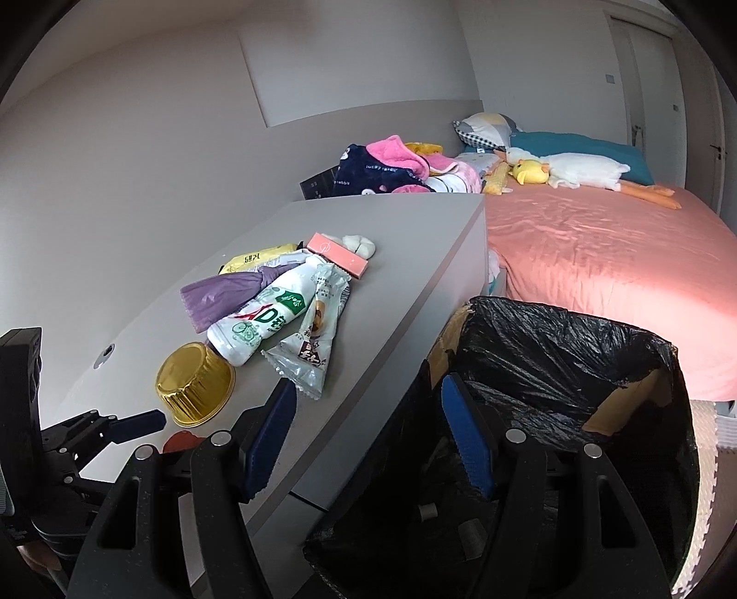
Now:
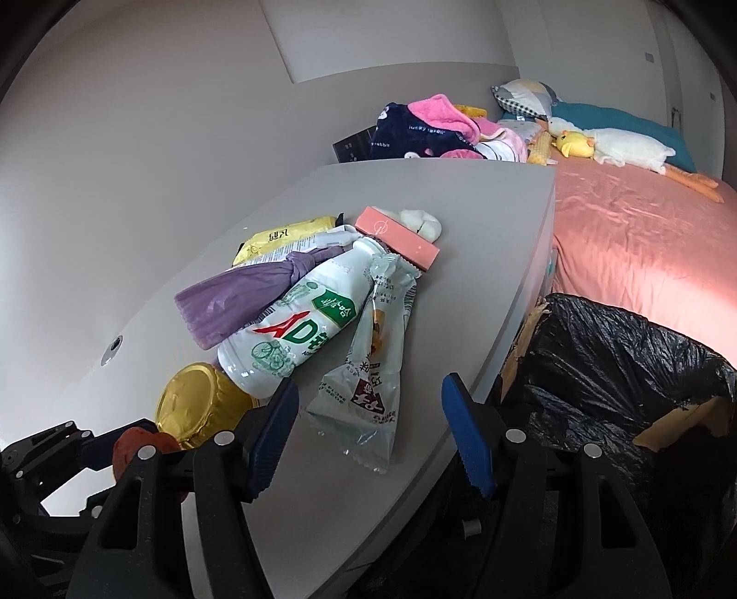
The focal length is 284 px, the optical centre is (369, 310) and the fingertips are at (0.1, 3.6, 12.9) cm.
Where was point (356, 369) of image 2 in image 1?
[302, 335]
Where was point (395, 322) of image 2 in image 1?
[333, 310]
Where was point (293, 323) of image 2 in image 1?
[261, 311]
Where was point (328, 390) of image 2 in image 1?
[282, 347]
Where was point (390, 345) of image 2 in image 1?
[328, 325]
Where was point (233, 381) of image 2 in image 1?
[218, 351]
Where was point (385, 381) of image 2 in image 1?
[321, 343]
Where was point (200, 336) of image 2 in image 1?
[196, 320]
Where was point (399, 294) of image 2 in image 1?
[336, 292]
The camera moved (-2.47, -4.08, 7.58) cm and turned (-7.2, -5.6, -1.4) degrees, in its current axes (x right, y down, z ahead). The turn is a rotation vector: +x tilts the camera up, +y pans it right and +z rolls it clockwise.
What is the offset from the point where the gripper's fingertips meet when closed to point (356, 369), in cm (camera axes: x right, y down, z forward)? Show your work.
In image 1: (302, 335)
Lens distortion: small
Without the rotation = (302, 335) rotated by (7.2, 5.6, 1.4) degrees = (331, 298)
Parallax in y = 298 - 369 = -71 px
Pixels from centre = 298 - 310 = -12 px
Depth = (focal length * move down - pixels from centre * move ahead) / parallax = (284 * (-4.08) - (-12) * 7.58) / (-71) = (-1158.72 - (-90.96)) / (-71) = -1067.76 / (-71) = 15.0 cm
Right of the camera = (x - centre x) * depth / focal length = (356 - 369) * 15.0 / 284 = -0.7 cm
Down from the camera = (y - centre y) * depth / focal length = (369 - 310) * 15.0 / 284 = 3.1 cm
From the fingertips = (right, down, depth) - fingertips = (-0.7, 3.1, 15.0) - (0.1, 3.6, 12.9) = (-0.8, -0.5, 2.1) cm
Is that point where the fingertips would close? no
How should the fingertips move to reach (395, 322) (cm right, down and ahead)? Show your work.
In image 1: (333, 310)
Lens distortion: small
Without the rotation = (333, 310) rotated by (7.2, 5.6, 1.4) degrees = (361, 274)
Parallax in y = 274 - 322 = -48 px
Pixels from centre = 274 - 310 = -36 px
Depth = (focal length * move down - pixels from centre * move ahead) / parallax = (284 * (-4.08) - (-36) * 7.58) / (-48) = (-1158.72 - (-272.88)) / (-48) = -885.84 / (-48) = 18.5 cm
Right of the camera = (x - centre x) * depth / focal length = (395 - 369) * 18.5 / 284 = 1.7 cm
Down from the camera = (y - centre y) * depth / focal length = (322 - 310) * 18.5 / 284 = 0.8 cm
From the fingertips = (right, down, depth) - fingertips = (1.7, 0.8, 18.5) - (0.1, 3.6, 12.9) = (1.6, -2.8, 5.6) cm
Is that point where the fingertips would close? no
